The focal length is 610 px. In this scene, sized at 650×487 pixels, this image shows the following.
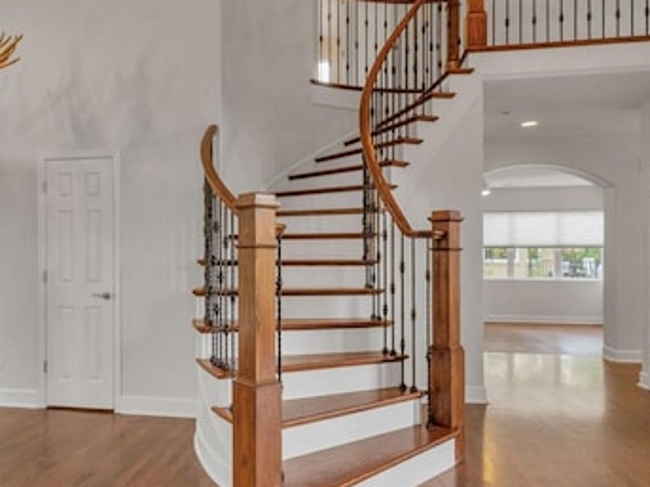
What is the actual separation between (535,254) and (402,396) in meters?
8.97

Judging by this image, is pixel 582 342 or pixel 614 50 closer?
pixel 614 50

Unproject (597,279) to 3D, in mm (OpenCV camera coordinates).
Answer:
(4797, 661, 11675)

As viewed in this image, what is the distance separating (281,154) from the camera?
559 cm

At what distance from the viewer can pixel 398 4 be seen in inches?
275

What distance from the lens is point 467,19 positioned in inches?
209

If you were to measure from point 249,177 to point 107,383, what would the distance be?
6.87 feet

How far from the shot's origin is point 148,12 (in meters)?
4.79

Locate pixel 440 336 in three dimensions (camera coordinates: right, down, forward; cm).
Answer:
(66, 55, 369)

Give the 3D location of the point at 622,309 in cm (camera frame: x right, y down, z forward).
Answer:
(341, 78, 763)

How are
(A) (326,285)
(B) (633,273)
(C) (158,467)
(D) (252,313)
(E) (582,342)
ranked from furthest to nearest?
(E) (582,342), (B) (633,273), (A) (326,285), (C) (158,467), (D) (252,313)

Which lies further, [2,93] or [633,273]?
[633,273]

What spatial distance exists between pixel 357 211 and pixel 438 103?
134 cm

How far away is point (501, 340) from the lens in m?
9.28

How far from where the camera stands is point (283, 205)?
16.7ft

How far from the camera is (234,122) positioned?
4974mm

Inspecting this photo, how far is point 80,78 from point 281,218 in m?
2.03

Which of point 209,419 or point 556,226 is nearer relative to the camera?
point 209,419

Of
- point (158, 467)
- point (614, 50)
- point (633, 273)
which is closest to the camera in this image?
point (158, 467)

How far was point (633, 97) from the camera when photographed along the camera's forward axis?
614cm

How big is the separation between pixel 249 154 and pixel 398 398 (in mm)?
2571

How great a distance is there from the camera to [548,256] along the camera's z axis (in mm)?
11847

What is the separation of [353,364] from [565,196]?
9130mm
